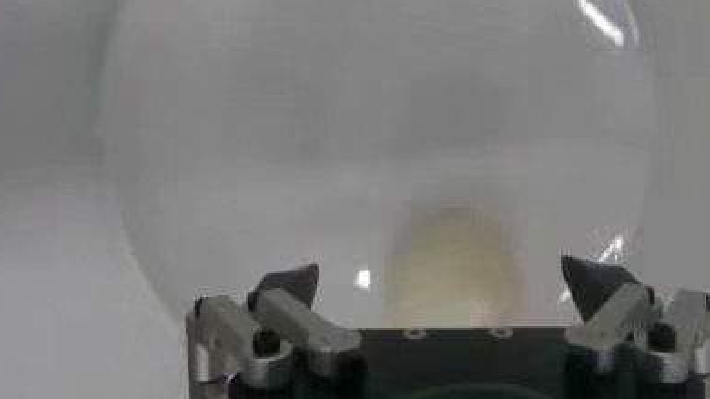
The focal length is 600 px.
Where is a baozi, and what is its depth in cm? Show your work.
Position in the image: (452, 266)
Endpoints: (386, 267), (517, 267)
Apparent size = 517 - 386 = 131 px
Physical size: about 7.9 cm
Distance from the camera = focal length * physical size / apparent size = 600 * 7.9 / 131 = 36.2 cm
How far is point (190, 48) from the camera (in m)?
0.299
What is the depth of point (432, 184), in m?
0.349
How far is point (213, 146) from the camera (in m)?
0.307
